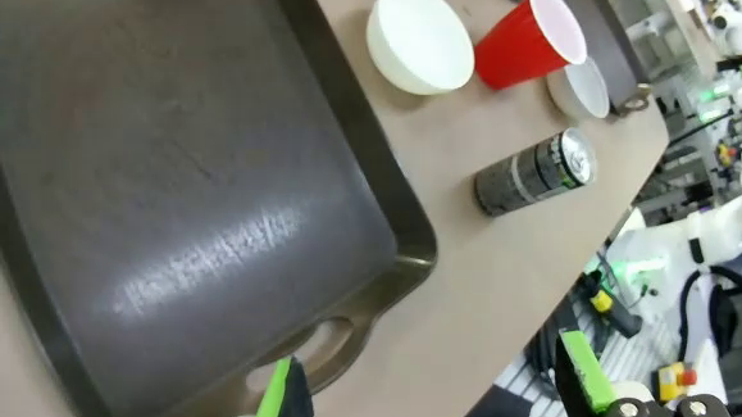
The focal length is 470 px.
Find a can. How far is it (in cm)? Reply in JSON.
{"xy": [554, 168], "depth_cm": 38.0}
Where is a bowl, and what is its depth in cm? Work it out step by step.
Pixel: (419, 44)
Endpoints: (376, 0), (461, 85)
Size in the image = sqrt((461 - 376)^2 + (85 - 0)^2) = 120 px
True size ≈ 10.7 cm
Depth = focal length * true size / size in the image = 470 * 10.7 / 120 = 41.9 cm
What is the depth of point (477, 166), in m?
0.475
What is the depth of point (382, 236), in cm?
36.7
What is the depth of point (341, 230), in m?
0.344
